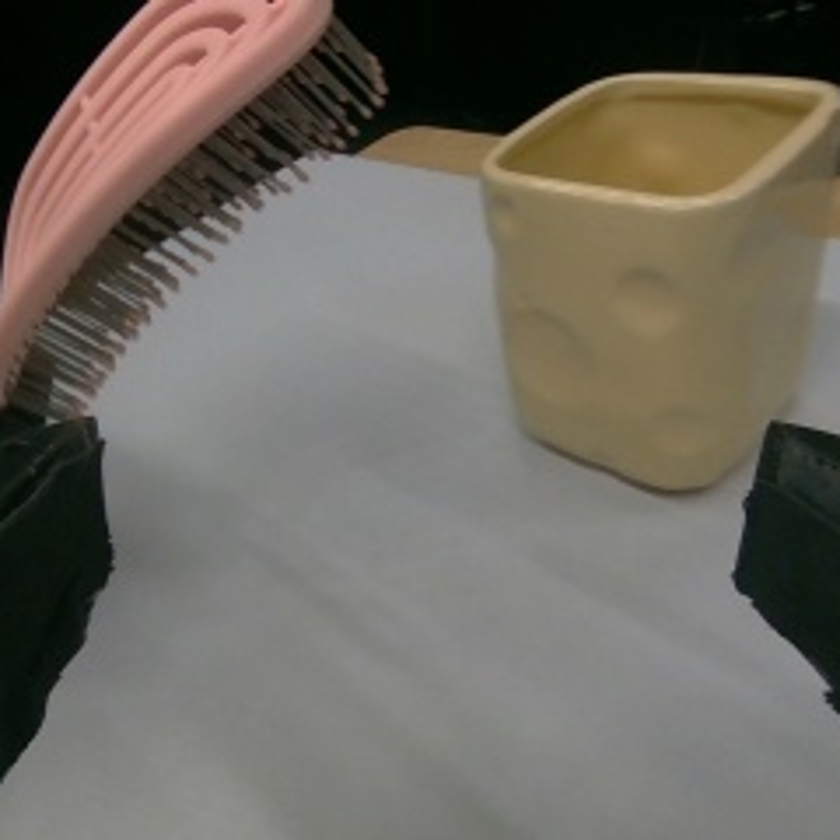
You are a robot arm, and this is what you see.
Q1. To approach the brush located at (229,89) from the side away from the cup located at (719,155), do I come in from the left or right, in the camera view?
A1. Left

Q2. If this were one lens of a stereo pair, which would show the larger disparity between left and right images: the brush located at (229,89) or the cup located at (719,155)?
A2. The brush

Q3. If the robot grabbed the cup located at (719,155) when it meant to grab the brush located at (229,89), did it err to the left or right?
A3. Right

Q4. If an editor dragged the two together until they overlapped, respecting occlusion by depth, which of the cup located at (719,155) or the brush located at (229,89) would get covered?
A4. The cup

